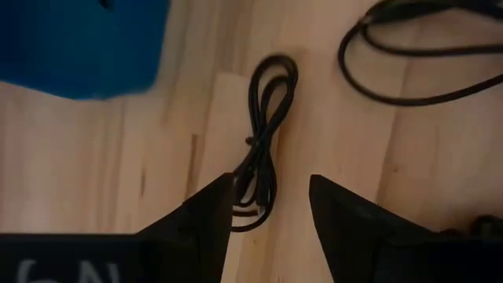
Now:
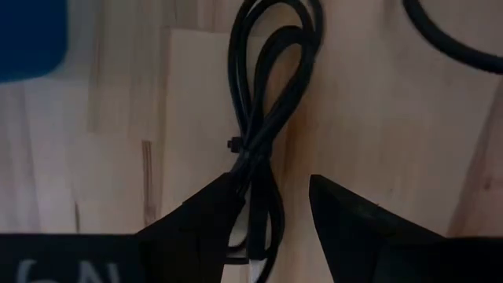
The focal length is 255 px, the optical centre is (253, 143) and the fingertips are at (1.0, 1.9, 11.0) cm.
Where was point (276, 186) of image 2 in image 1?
[272, 165]
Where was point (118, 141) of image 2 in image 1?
[177, 135]
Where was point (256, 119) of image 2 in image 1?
[262, 125]
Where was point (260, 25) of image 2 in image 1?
[265, 74]
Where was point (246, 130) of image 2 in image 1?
[256, 130]
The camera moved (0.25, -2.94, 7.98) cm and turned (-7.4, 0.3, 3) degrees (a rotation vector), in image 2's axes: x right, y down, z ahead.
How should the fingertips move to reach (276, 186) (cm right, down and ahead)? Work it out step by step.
Same point in image 1: (272, 165)
Lens distortion: small
Corrected for the turn = (272, 165) rotated by (7.4, -0.3, -3) degrees = (271, 131)
Shift in y = 131 - 186 = -55 px
Pixels from centre = 131 - 143 = -12 px
Depth = (focal length * move down - pixels from centre * move ahead) / shift = (255 * (-2.94) - (-12) * 7.98) / (-55) = (-749.7 - (-95.76)) / (-55) = -653.94 / (-55) = 11.9 cm
Right of the camera = (x - centre x) * depth / focal length = (276 - 253) * 11.9 / 255 = 1.1 cm
Down from the camera = (y - centre y) * depth / focal length = (186 - 143) * 11.9 / 255 = 2.0 cm
Offset = (right, down, depth) - fingertips = (1.1, 2.0, 11.9) - (1.0, 1.9, 11.0) = (0.1, 0.1, 0.9) cm
Between the fingers? maybe
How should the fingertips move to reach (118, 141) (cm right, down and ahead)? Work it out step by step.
Same point in image 1: (177, 135)
Lens distortion: small
Corrected for the turn = (177, 135) rotated by (7.4, -0.3, -3) degrees = (173, 106)
Shift in x = 173 - 118 = 55 px
Pixels from centre = 173 - 253 = -80 px
Depth = (focal length * move right - pixels from centre * move ahead) / shift = (255 * 0.25 - (-80) * 7.98) / 55 = (63.75 - (-638.4)) / 55 = 702.15 / 55 = 12.8 cm
Right of the camera = (x - centre x) * depth / focal length = (118 - 253) * 12.8 / 255 = -6.8 cm
Down from the camera = (y - centre y) * depth / focal length = (141 - 143) * 12.8 / 255 = -0.1 cm
Offset = (right, down, depth) - fingertips = (-6.8, -0.1, 12.8) - (1.0, 1.9, 11.0) = (-7.8, -2.0, 1.8) cm
Between the fingers? no
